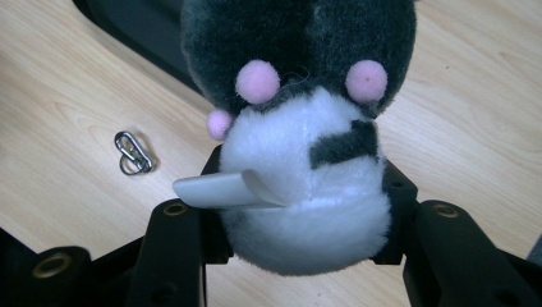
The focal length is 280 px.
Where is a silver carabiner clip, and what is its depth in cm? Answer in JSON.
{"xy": [128, 147], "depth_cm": 28.5}
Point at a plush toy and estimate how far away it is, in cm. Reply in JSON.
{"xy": [279, 41], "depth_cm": 6.0}
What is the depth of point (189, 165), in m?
0.28
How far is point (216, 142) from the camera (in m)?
0.28
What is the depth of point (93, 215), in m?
0.28
